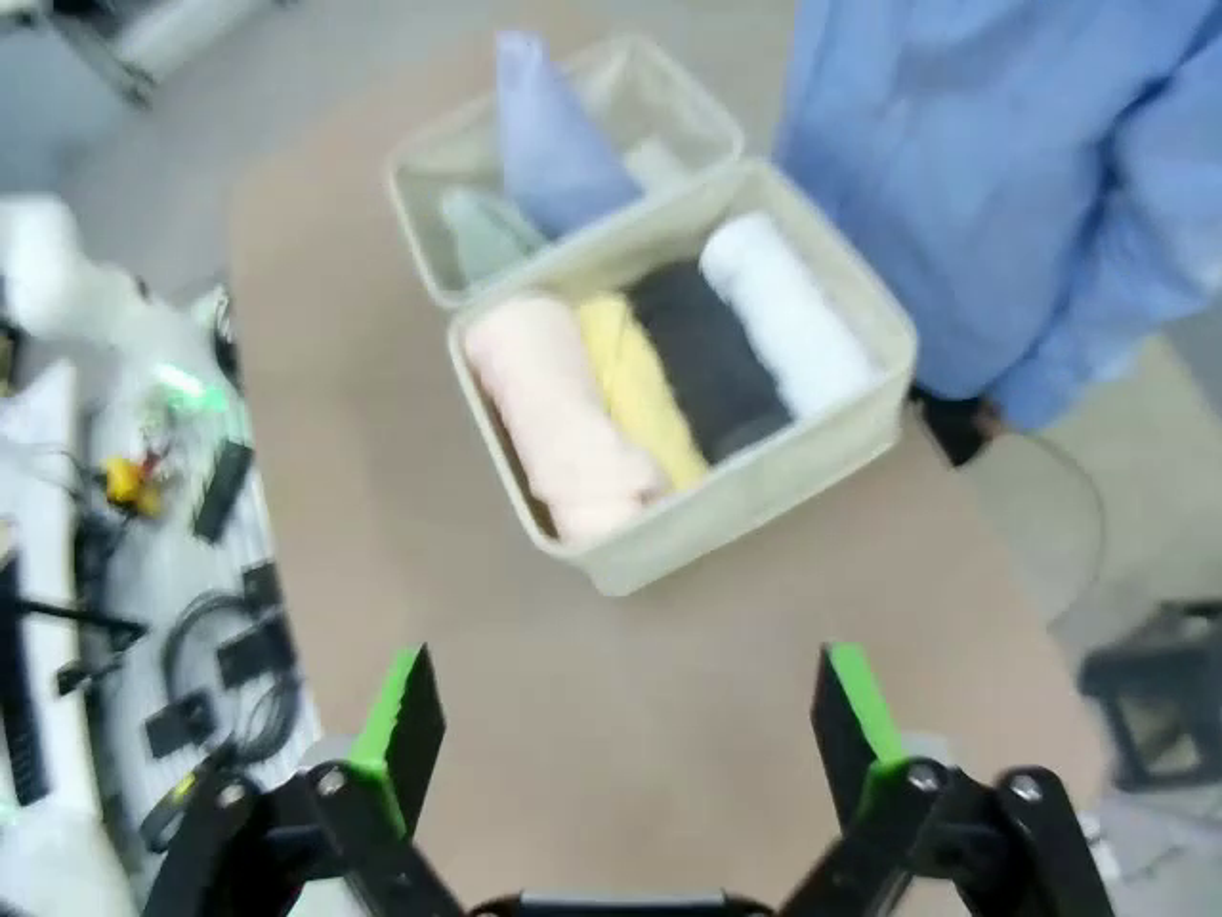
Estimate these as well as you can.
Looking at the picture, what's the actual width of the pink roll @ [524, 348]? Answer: around 6.7 cm
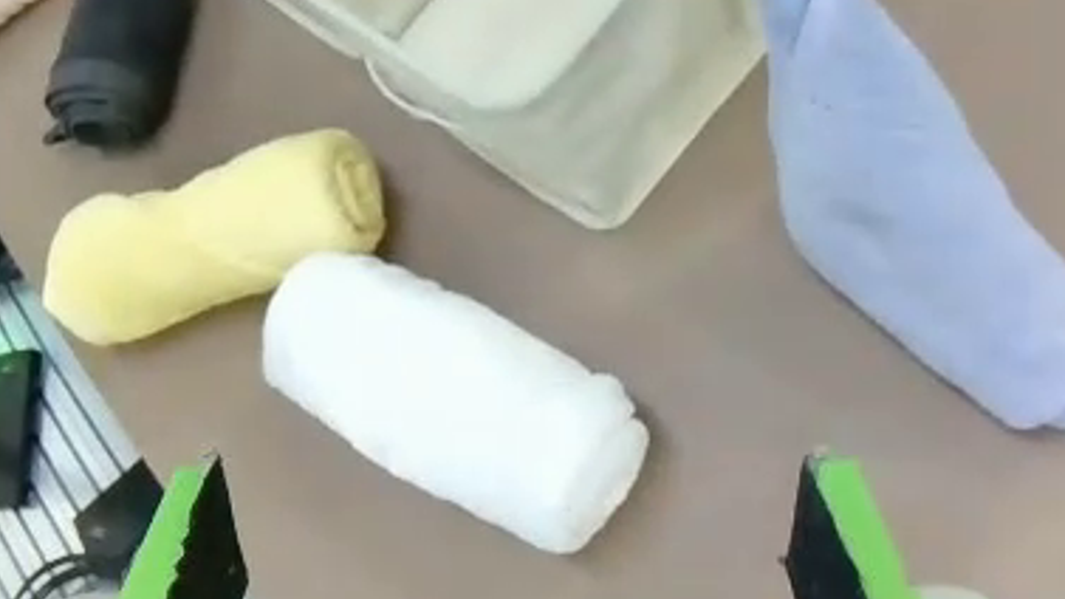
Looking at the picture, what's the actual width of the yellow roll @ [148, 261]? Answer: around 7.7 cm
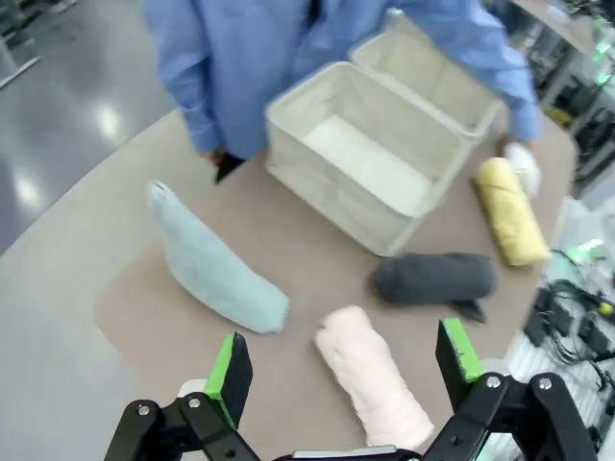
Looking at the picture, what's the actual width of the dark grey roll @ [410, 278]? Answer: around 7.5 cm
